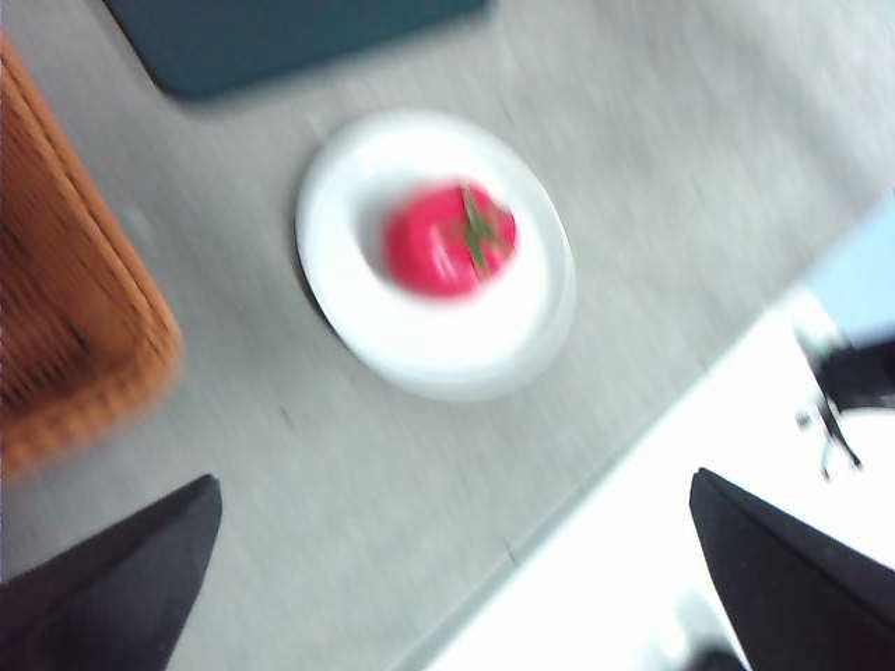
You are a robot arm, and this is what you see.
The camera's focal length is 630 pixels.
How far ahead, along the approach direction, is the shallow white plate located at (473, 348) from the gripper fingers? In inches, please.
11.0 inches along the approach axis.
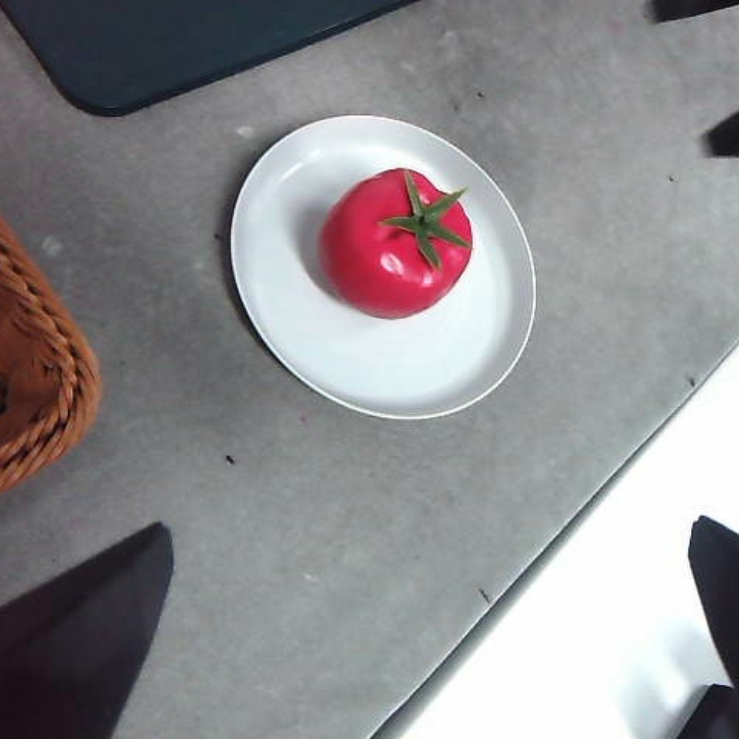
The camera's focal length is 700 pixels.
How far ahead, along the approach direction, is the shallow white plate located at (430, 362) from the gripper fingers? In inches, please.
11.3 inches along the approach axis.
